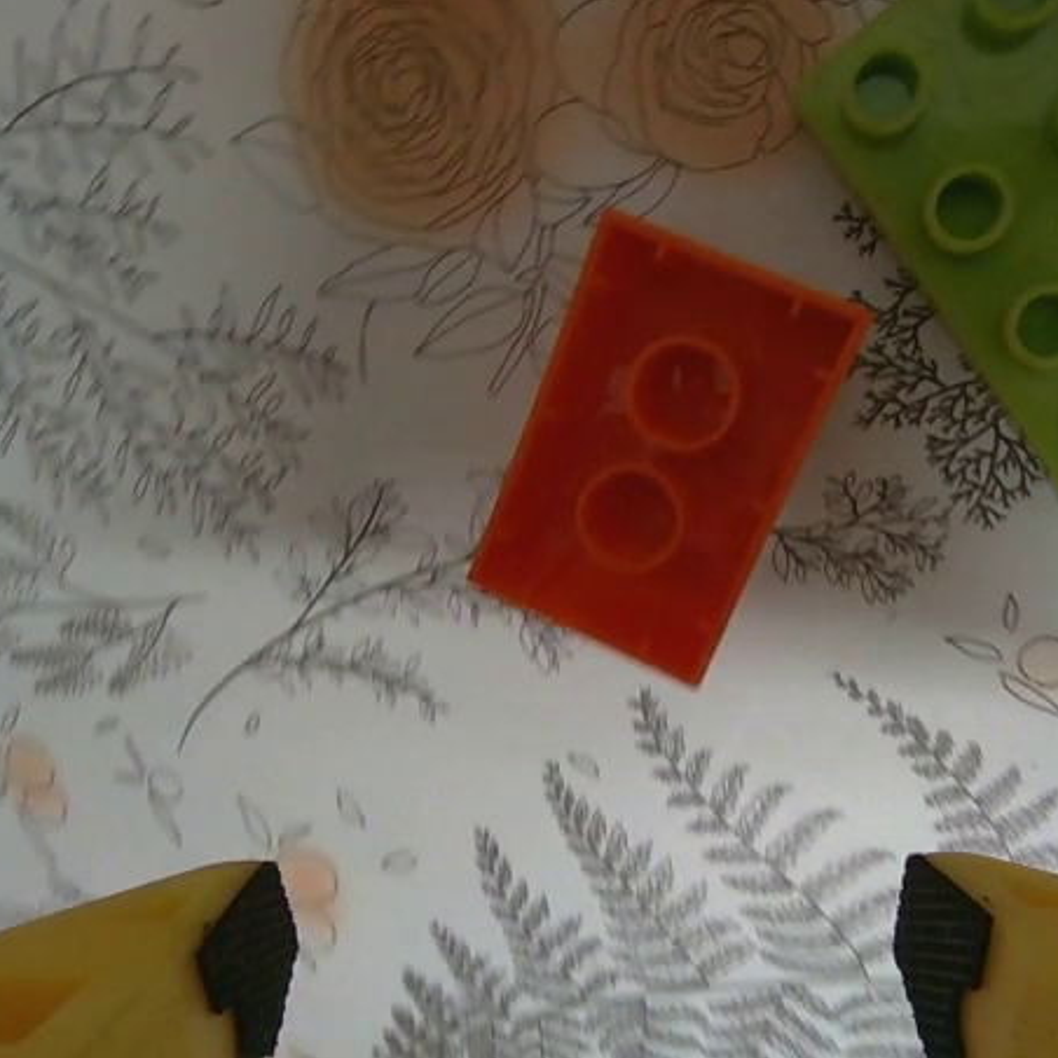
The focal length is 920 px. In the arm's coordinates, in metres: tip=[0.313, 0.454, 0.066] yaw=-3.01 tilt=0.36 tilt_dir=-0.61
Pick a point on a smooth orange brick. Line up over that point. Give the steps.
Smooth orange brick: at (668, 478)
Spot straight below the gripper: (674, 730)
Error right in the picture ≈ 0.003 m
Error up in the picture ≈ 0.041 m
Picture right, in the arm's axes = (cos(yaw), sin(yaw)) = (cos(-3.01), sin(-3.01)) = (-0.991, -0.131)
Picture up, in the arm's axes = (-sin(yaw), cos(yaw)) = (0.131, -0.991)
Move = error right × picture right + error up × picture up = 0.003 × (-0.991, -0.131) + 0.041 × (0.131, -0.991) = (0.002, -0.041) m
Target = tip + move = (0.313, 0.454) + (0.002, -0.041) = (0.315, 0.413) m
Length of the move = √(0.002² + (-0.041)²) = 0.041 m
Lined up before moving (within 0.02 m)? 0.041 ≥ 0.02, so no
